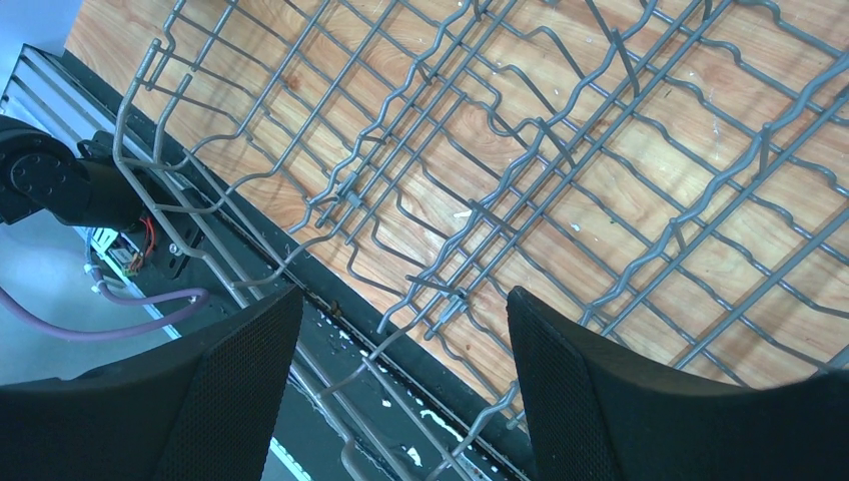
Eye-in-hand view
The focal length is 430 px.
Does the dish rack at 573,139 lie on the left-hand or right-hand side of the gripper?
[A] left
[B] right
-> B
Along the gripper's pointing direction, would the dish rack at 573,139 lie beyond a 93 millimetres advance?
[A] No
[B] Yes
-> B
